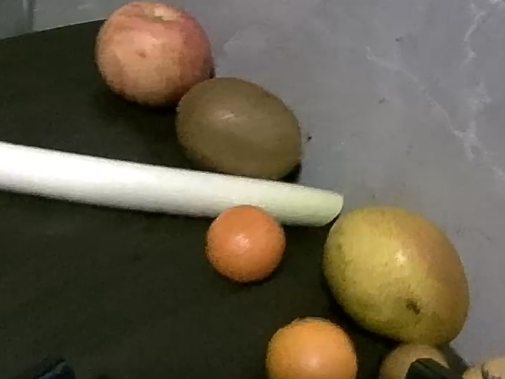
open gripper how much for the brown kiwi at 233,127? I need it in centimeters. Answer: 6.2 centimeters
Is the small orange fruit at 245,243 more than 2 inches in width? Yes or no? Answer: no
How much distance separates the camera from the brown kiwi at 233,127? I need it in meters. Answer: 0.249 meters
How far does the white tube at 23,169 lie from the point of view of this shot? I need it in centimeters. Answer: 22.5 centimeters
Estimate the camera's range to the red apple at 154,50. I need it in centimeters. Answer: 27.3 centimeters
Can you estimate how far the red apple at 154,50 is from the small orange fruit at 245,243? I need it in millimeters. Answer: 126 millimeters
